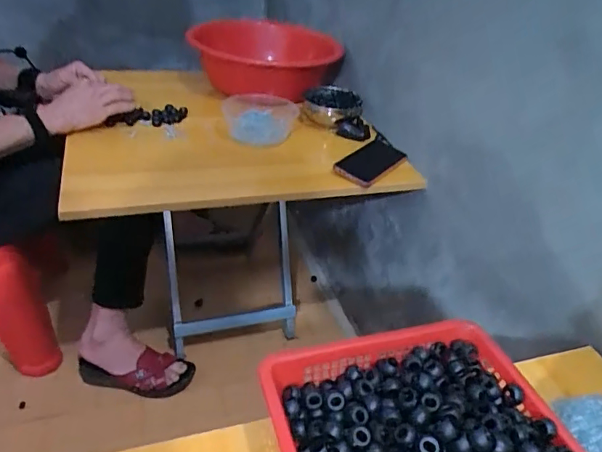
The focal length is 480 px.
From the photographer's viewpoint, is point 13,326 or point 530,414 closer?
point 530,414

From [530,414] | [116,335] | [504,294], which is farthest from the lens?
[116,335]

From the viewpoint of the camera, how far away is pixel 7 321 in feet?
2.901

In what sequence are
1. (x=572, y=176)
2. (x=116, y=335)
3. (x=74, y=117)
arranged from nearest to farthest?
1. (x=572, y=176)
2. (x=74, y=117)
3. (x=116, y=335)

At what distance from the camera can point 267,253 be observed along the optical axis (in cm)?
135.6

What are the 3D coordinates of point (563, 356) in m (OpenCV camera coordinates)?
(0.304, 0.151, 0.557)

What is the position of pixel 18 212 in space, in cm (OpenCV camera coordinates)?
(-48.0, -2.3, 81.7)

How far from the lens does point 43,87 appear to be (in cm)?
86.3

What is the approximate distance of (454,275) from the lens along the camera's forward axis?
2.715 ft

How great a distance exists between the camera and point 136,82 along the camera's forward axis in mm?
967

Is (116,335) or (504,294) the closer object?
(504,294)

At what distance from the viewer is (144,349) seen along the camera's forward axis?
989 millimetres

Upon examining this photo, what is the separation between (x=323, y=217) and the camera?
127.8 cm

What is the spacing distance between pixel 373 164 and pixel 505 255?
1.038ft

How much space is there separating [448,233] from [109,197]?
0.578m

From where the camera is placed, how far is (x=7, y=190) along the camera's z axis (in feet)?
2.607

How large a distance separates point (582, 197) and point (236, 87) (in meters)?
0.699

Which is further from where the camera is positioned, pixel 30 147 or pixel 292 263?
pixel 292 263

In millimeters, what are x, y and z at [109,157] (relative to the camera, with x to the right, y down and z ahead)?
(-316, -113, 792)

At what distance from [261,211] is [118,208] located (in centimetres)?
65.5

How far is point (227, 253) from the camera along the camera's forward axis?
1.358 meters

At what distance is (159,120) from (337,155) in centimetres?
36.0

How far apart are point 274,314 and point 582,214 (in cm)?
69.2
